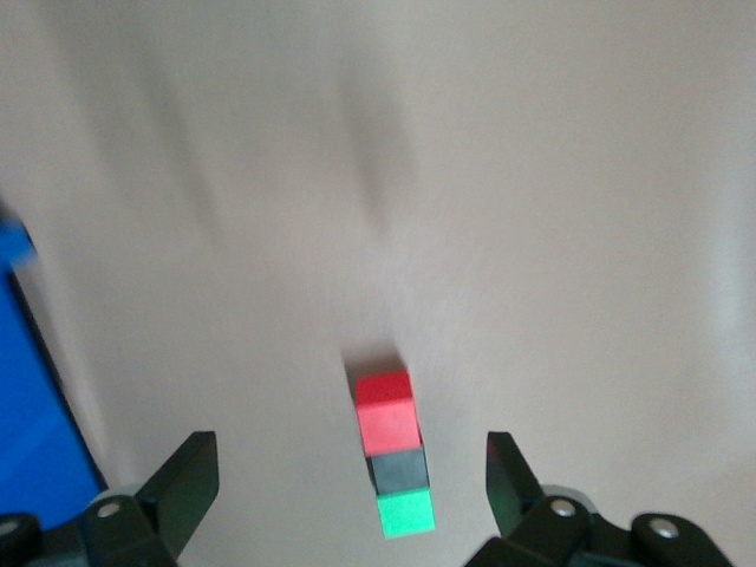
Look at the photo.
(1) Distance and direction, both horizontal and vertical, from the gripper's aim to the green cube at (405, 513)?
a: 25 millimeters to the left, 86 millimeters down
b: 25 millimeters to the left, 86 millimeters up
c: 25 millimeters to the right, 86 millimeters down
d: 25 millimeters to the right, 86 millimeters up
Solution: c
(2) How far should the end effector advance along its axis to be level with the green cube at (405, 513)?
a: 184 millimeters
b: 39 millimeters
c: 65 millimeters
d: 109 millimeters
Solution: d
